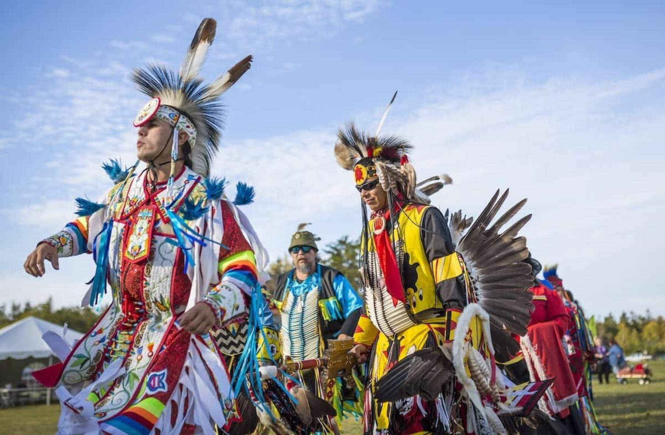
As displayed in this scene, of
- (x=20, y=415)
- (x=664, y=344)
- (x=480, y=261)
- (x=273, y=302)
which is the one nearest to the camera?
(x=480, y=261)

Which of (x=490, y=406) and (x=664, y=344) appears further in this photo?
(x=664, y=344)

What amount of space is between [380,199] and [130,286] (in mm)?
1598

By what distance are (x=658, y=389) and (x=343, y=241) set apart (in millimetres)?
8069

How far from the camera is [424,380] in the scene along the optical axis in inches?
124

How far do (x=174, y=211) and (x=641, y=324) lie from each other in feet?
178

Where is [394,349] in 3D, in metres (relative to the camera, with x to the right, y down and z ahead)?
(0.33, 0.71, 3.64)

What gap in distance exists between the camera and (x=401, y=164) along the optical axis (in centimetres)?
396

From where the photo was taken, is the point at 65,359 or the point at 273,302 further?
the point at 273,302

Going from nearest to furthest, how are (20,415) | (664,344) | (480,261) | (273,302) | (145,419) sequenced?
(145,419) → (480,261) → (273,302) → (20,415) → (664,344)

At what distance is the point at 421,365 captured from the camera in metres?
3.21

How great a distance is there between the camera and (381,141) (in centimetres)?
400

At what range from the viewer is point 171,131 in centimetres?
308

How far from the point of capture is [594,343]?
934 centimetres

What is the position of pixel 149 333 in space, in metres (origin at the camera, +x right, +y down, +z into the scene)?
(-0.75, 0.48, 2.78)

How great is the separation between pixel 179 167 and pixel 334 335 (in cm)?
386

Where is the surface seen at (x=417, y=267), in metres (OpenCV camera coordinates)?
(0.46, 0.27, 3.62)

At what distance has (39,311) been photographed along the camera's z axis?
87.8ft

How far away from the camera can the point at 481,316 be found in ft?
11.2

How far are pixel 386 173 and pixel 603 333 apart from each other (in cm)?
3569

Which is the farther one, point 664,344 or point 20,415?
point 664,344

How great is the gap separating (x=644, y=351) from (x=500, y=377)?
38.8m

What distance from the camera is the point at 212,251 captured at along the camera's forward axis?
2.80m
